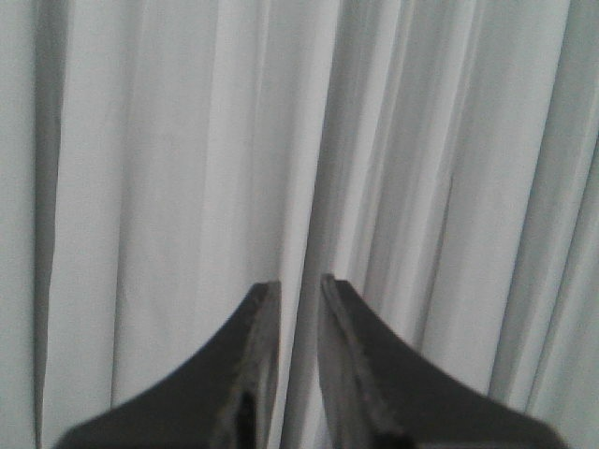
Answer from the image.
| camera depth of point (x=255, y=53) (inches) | 24 |
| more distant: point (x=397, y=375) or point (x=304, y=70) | point (x=304, y=70) |
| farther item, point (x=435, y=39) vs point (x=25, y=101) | point (x=435, y=39) |
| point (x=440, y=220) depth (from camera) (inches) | 27 |
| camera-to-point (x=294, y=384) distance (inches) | 28 |
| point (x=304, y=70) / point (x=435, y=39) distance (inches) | 8 |
